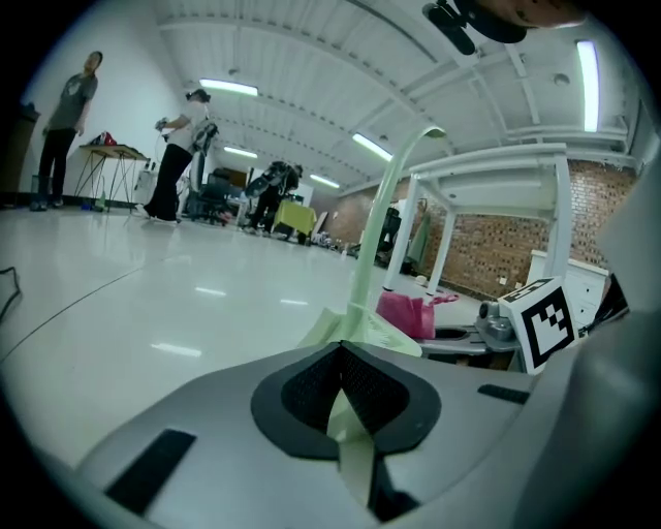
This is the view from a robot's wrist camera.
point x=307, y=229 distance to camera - 2.84 metres
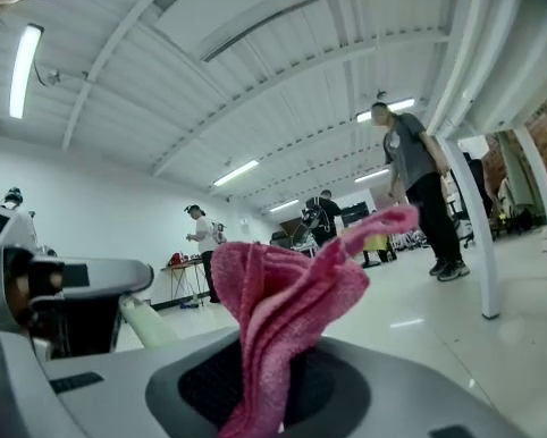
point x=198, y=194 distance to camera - 4.25 metres
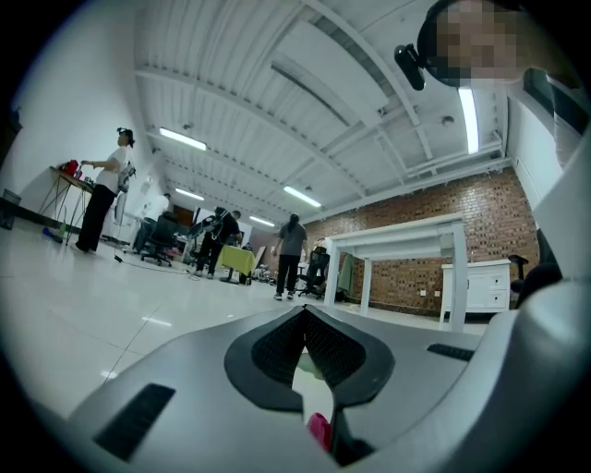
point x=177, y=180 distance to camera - 4.19 metres
